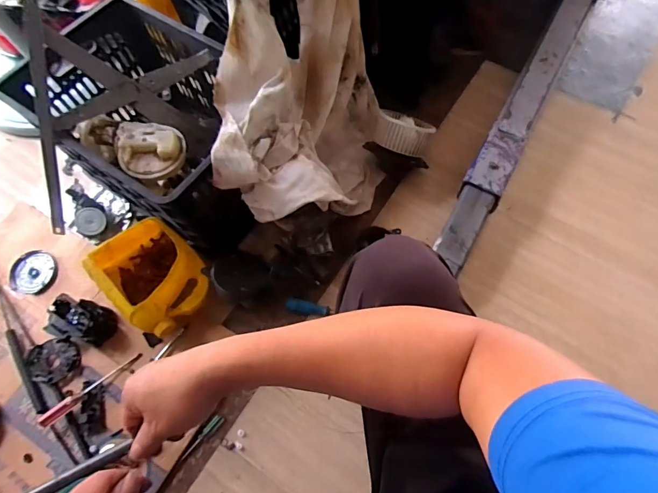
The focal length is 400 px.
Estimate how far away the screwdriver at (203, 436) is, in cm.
76.7
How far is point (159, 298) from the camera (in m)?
0.792
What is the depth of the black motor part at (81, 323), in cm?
83.6
